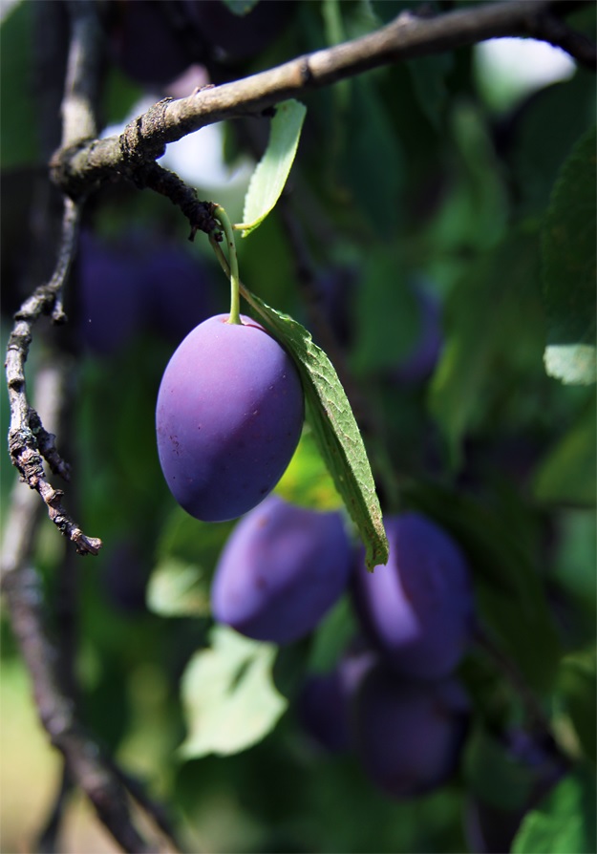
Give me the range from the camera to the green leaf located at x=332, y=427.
around 29.0 centimeters

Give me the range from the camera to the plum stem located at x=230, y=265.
around 28.9 centimeters

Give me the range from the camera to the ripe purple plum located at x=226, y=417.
around 29.1 centimeters

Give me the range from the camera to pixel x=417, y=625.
around 40.6 centimeters

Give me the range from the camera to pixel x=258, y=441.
around 29.2 centimeters

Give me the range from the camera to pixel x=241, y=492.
around 29.6 centimeters

